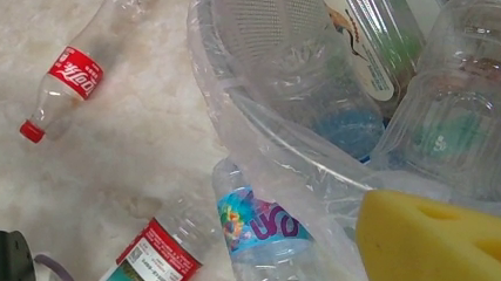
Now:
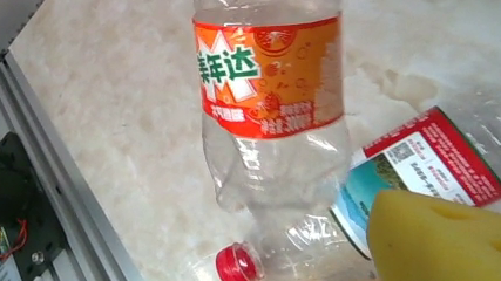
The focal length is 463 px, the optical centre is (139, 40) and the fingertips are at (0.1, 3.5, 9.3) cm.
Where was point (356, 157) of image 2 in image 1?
[112, 267]
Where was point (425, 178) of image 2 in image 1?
[151, 267]
